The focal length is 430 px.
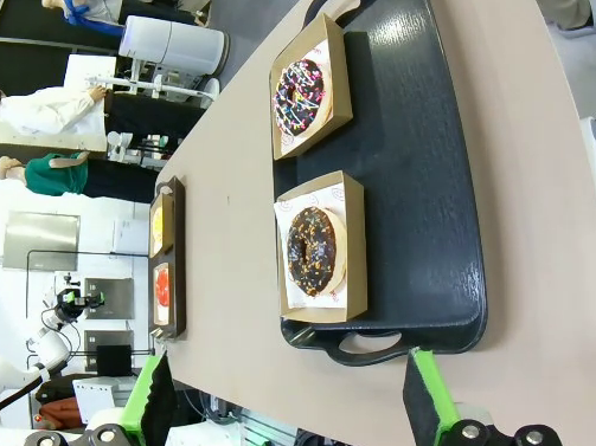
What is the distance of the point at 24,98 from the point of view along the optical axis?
2.088 metres

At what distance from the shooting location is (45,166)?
8.706 ft

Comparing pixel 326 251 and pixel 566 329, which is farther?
pixel 326 251

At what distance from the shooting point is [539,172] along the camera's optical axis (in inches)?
10.72

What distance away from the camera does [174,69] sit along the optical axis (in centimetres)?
346.2

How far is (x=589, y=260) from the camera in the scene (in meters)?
0.235

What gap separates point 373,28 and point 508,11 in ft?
0.560

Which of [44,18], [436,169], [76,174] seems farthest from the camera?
[44,18]

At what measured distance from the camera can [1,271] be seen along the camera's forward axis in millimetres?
3689

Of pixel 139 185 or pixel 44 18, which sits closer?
pixel 139 185

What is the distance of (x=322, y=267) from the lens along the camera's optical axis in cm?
43.0

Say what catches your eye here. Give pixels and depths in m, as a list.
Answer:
- purple sprinkled donut (301, 91): 0.481 m
- chocolate donut (313, 246): 0.444 m

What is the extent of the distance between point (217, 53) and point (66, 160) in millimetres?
1549

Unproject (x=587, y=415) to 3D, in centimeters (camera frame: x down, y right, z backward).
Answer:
(12.4, 19.4, -21.8)

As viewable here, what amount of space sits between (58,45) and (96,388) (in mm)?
3997

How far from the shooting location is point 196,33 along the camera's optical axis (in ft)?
10.802

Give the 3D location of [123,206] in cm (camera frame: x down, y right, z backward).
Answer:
(-20.1, -195.1, -455.1)

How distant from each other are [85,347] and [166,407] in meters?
4.750
